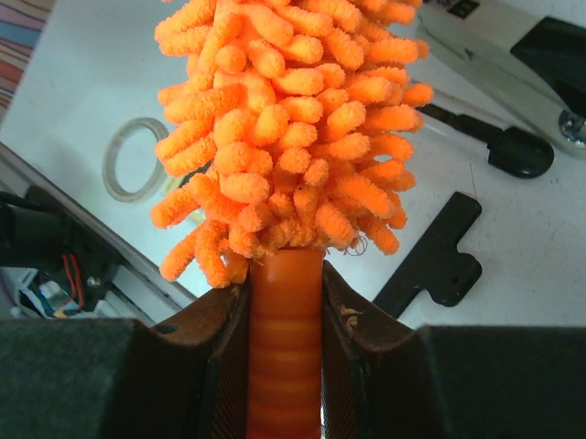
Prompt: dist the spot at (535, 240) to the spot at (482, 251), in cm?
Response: 3.1 cm

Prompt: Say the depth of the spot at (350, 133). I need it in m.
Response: 0.106 m

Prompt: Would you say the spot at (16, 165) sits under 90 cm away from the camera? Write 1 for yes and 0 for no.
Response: 1

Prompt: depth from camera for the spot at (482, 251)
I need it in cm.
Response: 23.5 cm

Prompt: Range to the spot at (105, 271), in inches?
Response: 14.6 in

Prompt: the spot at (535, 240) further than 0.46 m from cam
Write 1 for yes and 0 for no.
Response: 0

